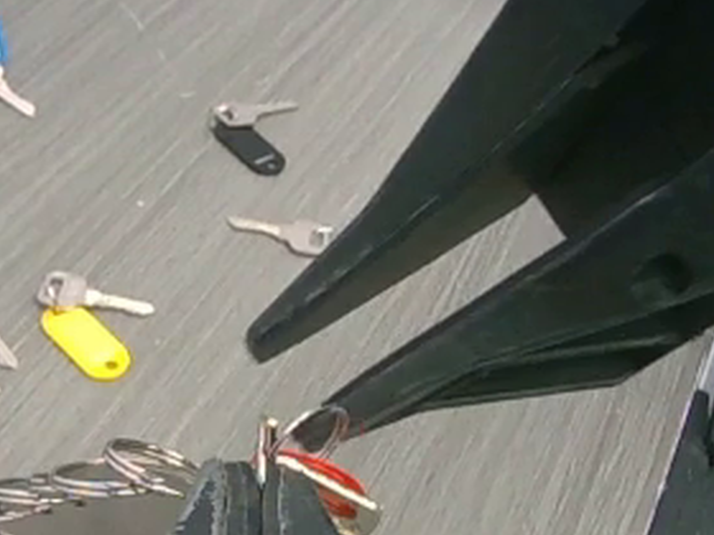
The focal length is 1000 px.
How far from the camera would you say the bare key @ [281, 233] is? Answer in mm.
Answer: Close to 516 mm.
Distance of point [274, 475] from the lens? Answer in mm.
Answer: 133 mm or so.
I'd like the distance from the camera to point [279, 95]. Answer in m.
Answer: Maybe 0.596 m.
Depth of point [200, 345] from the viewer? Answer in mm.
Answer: That's 455 mm.
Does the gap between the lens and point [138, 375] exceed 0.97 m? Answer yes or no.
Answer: no
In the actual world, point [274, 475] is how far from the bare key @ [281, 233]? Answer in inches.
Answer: Roughly 15.2 in in a straight line.
